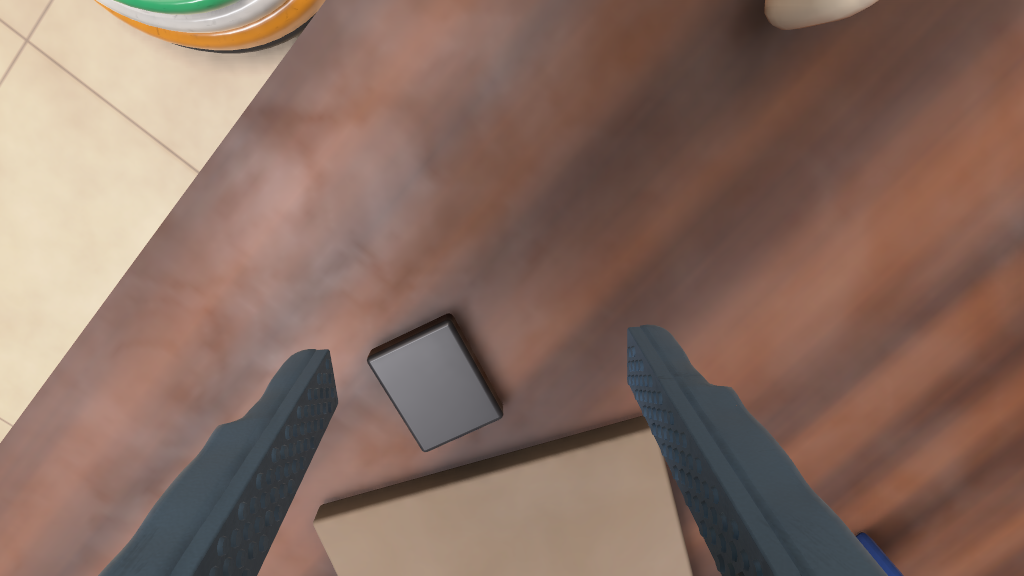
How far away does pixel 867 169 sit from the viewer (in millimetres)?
214

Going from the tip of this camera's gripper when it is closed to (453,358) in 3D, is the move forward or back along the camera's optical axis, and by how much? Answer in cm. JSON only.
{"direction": "forward", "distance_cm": 5.2}

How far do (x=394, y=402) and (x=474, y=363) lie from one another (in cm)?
3.3

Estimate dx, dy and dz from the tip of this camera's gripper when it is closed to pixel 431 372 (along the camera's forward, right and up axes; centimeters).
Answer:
(5.3, -2.1, -1.0)

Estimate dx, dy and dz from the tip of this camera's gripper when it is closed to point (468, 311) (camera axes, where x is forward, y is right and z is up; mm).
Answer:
(57, -8, 13)

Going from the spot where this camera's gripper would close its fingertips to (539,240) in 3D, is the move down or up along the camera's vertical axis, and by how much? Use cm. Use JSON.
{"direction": "up", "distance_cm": 3.8}

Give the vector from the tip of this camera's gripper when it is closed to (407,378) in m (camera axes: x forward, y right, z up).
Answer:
(0.054, -0.030, -0.012)

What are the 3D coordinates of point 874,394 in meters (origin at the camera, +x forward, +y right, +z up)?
(0.242, 0.146, -0.043)

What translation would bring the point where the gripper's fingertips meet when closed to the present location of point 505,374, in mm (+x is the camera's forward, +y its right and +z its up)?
(66, 6, -12)

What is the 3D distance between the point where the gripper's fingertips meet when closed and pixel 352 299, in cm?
7.6

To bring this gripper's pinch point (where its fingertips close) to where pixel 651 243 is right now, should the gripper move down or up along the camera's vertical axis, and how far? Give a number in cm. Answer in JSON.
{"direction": "up", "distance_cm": 3.7}

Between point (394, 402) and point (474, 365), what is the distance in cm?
3.3

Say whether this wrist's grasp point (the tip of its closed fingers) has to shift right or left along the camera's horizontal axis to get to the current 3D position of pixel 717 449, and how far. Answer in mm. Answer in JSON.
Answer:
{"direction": "right", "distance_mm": 45}

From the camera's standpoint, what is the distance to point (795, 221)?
0.218 metres

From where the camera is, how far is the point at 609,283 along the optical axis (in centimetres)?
22.3

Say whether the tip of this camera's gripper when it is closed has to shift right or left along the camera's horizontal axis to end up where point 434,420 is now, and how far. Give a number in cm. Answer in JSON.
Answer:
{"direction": "left", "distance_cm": 2.1}

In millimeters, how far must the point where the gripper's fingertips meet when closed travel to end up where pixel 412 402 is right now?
67

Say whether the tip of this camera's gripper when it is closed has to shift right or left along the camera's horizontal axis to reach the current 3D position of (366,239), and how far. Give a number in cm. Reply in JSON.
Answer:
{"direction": "left", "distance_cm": 4.3}

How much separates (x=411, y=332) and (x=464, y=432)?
4.3cm

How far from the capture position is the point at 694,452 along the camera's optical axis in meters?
0.112
